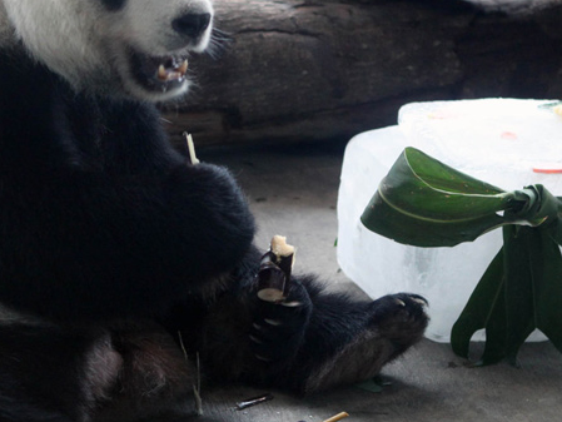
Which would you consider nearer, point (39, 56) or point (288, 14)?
point (39, 56)

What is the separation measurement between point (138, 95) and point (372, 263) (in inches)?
46.5

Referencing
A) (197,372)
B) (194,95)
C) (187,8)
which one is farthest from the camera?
(194,95)

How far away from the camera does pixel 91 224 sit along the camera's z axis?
2.11 meters

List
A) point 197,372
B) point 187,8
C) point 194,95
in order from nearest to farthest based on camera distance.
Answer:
point 187,8
point 197,372
point 194,95

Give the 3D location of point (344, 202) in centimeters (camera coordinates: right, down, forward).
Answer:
(21, -3, 341)

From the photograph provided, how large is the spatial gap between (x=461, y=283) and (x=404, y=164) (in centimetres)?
45

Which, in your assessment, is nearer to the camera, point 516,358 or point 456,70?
point 516,358

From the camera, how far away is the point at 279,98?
4.38 metres

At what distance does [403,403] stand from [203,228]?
0.81 metres

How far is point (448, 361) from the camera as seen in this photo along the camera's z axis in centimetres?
292

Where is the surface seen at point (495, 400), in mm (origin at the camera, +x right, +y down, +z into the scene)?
(565, 498, 2710)

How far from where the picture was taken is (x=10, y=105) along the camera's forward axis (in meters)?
2.08

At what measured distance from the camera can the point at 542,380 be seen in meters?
2.82

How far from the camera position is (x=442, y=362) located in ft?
9.57

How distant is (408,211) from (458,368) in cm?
51

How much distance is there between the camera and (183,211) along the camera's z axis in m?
2.22

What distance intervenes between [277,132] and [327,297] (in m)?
1.85

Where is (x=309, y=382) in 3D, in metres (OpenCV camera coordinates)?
(0.07, 0.45, 2.67)

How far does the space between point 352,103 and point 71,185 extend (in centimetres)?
262

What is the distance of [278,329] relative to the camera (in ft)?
8.12

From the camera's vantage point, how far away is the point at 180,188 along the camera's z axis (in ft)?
7.40

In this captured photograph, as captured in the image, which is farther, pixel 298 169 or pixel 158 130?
pixel 298 169
